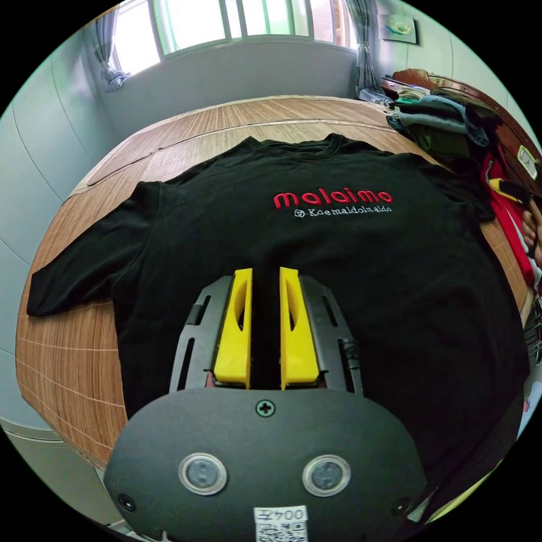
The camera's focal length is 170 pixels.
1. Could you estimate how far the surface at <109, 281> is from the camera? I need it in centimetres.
22 centimetres
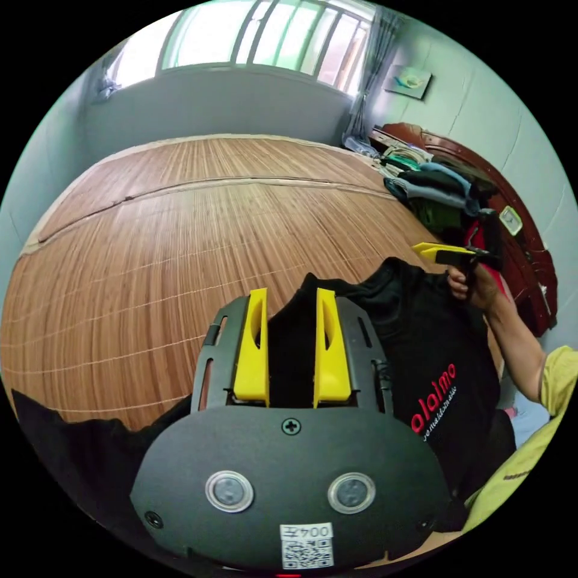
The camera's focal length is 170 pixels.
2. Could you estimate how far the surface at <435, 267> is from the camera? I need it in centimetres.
49 centimetres
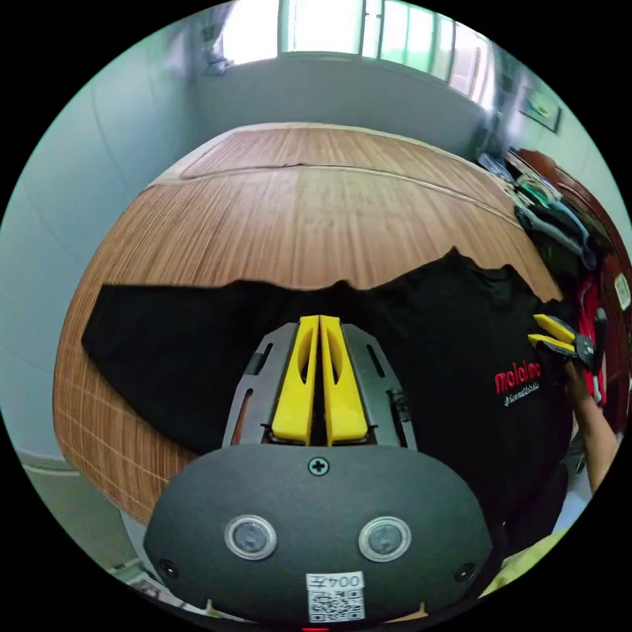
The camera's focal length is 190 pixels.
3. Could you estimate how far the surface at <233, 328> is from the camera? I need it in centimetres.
26 centimetres
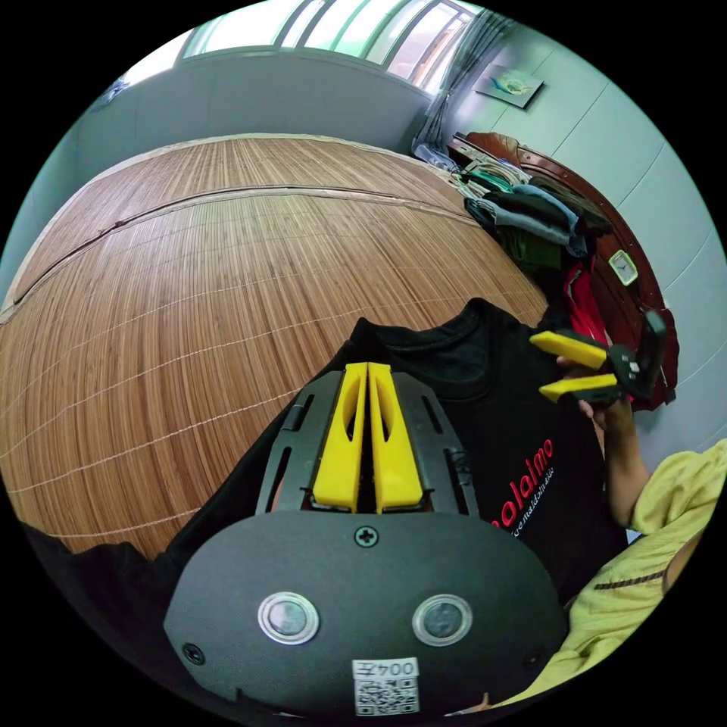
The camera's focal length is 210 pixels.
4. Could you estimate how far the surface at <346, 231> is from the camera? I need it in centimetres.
35 centimetres
